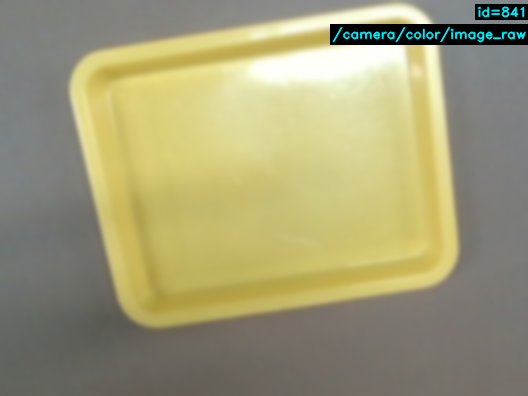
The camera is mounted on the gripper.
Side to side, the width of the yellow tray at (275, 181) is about 33.4 cm.
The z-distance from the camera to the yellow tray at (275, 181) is 55.6 cm.
